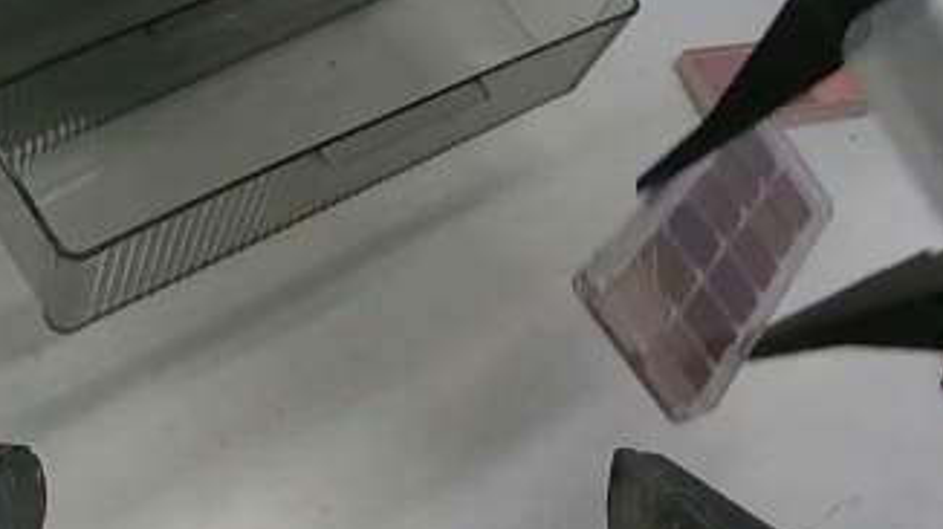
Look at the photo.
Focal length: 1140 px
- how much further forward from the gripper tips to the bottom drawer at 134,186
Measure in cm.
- Still 24.5 cm.
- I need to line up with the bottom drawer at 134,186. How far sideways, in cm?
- Close to 8.4 cm to the left.
